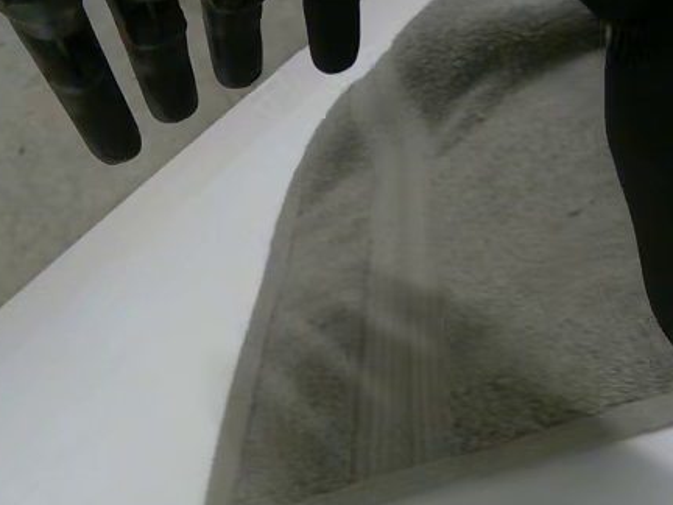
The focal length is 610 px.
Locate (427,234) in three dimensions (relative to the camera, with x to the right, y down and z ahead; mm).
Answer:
(42, -8, 279)

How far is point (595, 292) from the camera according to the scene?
0.676 ft

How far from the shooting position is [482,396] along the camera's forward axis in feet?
0.64

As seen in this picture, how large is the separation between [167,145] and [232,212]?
0.912ft

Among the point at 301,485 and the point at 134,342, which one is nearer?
the point at 301,485

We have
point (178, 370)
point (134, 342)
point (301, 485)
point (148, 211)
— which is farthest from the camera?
point (148, 211)

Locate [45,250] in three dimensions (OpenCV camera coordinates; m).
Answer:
(-0.304, -0.002, 0.647)

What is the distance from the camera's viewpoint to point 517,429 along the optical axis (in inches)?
7.03

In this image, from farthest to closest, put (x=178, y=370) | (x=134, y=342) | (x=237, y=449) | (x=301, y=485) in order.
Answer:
(x=134, y=342) → (x=178, y=370) → (x=237, y=449) → (x=301, y=485)

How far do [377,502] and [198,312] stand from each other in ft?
0.65

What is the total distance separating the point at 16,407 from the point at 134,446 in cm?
16.7

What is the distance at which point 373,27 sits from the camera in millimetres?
616

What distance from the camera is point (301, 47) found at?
2.397 feet

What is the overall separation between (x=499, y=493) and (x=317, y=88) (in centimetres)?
45.6

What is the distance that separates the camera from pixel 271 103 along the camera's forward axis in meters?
0.61

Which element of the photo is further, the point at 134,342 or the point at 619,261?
the point at 134,342

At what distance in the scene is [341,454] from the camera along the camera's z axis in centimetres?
20.9

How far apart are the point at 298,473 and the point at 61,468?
16.4 centimetres

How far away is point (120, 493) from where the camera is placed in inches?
10.47

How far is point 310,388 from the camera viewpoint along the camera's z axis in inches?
9.65

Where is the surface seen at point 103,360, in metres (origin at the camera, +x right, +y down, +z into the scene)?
(-0.145, 0.068, 0.381)

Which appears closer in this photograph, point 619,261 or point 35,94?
point 619,261

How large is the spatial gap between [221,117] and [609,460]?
613 mm
